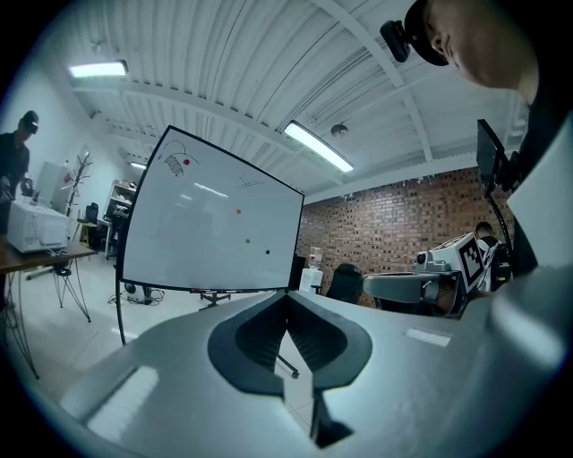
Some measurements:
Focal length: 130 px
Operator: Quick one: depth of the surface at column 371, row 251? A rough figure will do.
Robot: 77 in or so.
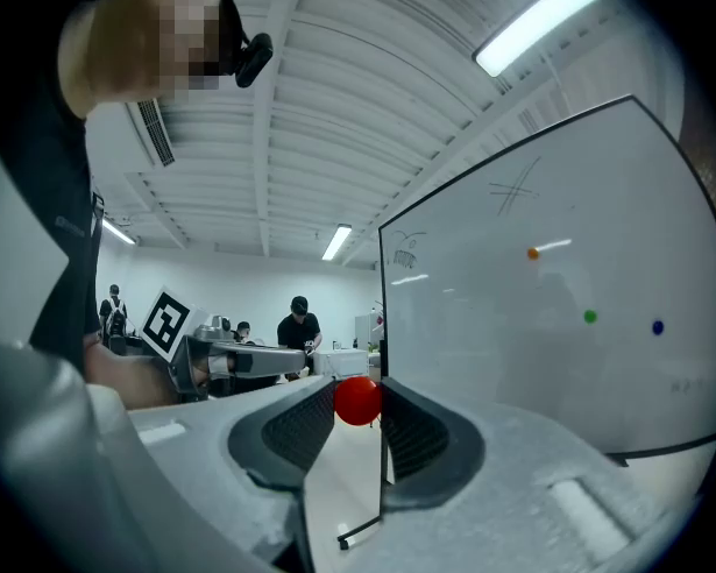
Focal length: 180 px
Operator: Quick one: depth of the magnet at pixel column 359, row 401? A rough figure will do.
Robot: 4 in or so.
